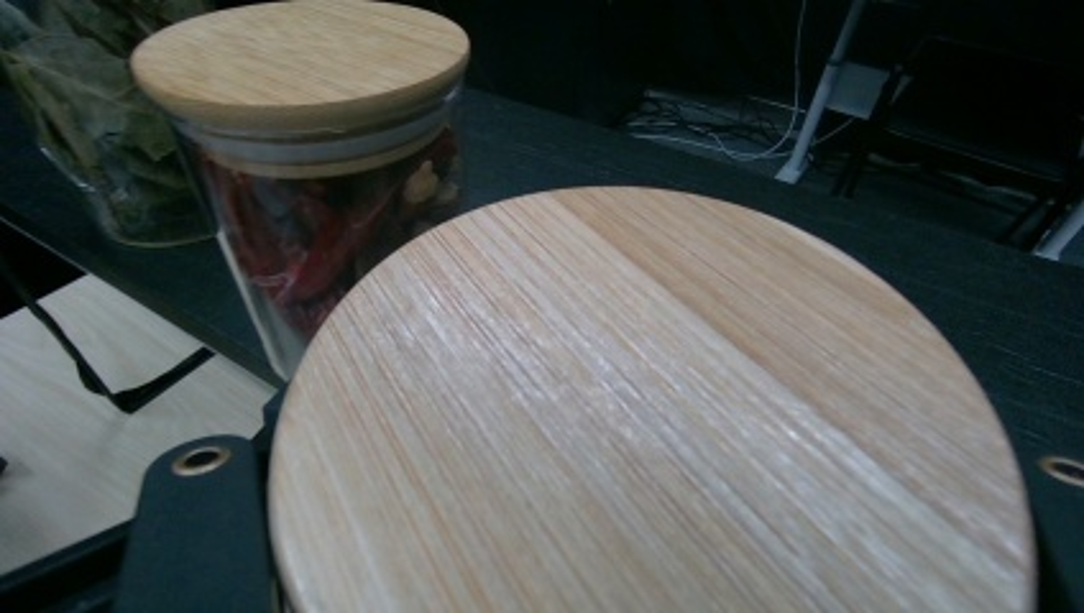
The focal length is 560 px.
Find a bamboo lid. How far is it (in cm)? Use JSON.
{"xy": [653, 409], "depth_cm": 6.7}
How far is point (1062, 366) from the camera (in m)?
0.18
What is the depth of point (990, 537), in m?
0.06
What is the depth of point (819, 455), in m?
0.06
